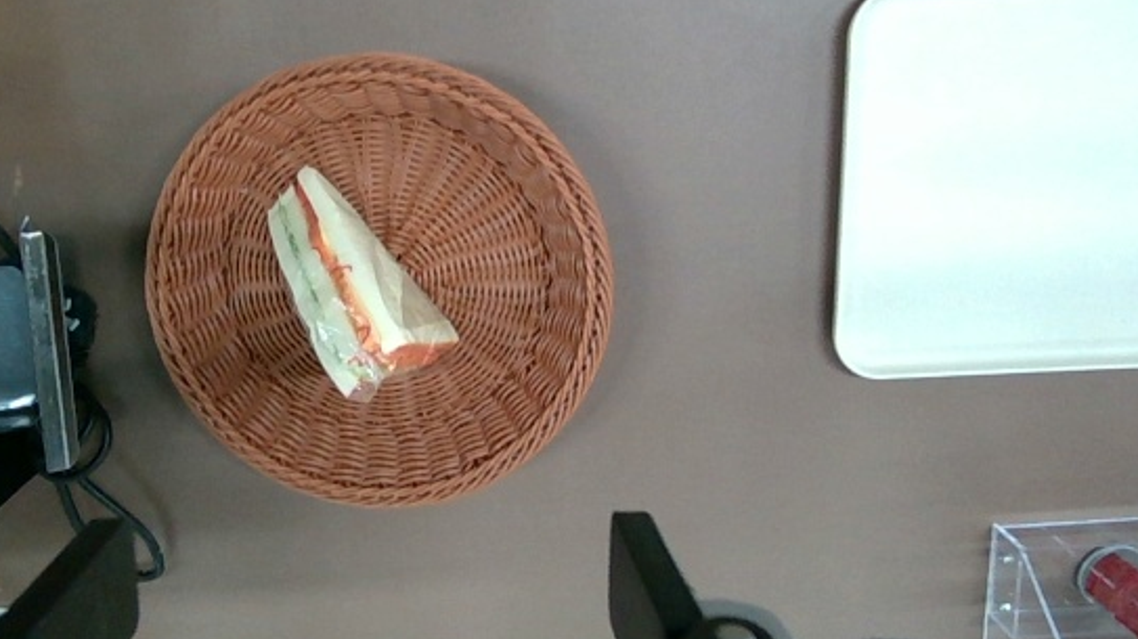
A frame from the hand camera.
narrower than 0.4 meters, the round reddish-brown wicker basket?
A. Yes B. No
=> A.
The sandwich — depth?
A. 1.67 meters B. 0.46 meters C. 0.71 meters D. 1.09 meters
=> B.
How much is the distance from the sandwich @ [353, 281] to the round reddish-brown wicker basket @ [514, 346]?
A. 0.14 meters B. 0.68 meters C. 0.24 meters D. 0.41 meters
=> A.
